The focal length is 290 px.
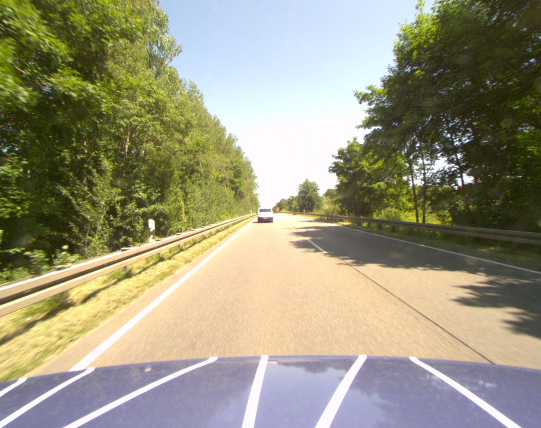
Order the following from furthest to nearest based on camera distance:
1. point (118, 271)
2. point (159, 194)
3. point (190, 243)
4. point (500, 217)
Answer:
point (159, 194) > point (500, 217) > point (190, 243) > point (118, 271)

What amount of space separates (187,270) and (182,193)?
46.1ft

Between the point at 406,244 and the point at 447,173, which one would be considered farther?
the point at 447,173

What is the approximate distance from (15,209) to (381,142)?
19.0 metres

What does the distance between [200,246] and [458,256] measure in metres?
9.60

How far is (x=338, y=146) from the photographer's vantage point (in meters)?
33.3

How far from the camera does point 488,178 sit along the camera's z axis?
37.2ft

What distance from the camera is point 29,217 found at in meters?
7.61

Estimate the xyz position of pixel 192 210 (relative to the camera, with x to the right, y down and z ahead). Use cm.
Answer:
(-568, -22, 2105)

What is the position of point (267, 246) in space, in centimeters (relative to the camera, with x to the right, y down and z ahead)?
(-14, 141, 1284)

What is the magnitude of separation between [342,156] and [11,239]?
1150 inches

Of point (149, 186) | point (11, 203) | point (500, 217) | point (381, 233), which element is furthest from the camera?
point (381, 233)

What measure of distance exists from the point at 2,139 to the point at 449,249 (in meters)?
15.7

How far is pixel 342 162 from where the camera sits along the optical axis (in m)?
32.2

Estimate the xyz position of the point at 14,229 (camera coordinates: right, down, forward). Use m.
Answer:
(-6.54, 0.40, 7.28)

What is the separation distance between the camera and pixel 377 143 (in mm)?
18042

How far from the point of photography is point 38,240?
292 inches

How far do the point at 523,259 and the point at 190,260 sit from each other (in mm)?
9668

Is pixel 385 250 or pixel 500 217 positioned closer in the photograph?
pixel 385 250

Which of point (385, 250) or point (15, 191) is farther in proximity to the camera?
point (385, 250)

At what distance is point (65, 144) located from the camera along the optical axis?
857 centimetres

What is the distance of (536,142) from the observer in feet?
46.8

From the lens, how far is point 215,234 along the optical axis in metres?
17.3
